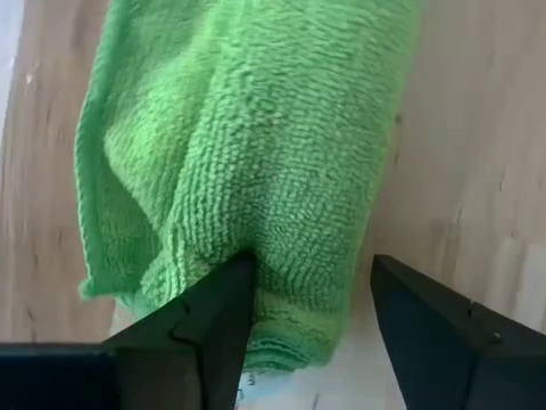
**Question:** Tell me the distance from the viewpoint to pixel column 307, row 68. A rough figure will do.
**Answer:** 9 centimeters

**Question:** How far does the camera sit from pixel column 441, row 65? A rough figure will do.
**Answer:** 10 centimeters

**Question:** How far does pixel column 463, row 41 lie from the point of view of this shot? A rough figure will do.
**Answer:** 10 centimeters

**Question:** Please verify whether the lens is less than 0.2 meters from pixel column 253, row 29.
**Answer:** Yes

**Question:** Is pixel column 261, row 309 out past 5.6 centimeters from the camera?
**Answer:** Yes

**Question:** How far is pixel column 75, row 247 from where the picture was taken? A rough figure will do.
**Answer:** 11 centimeters

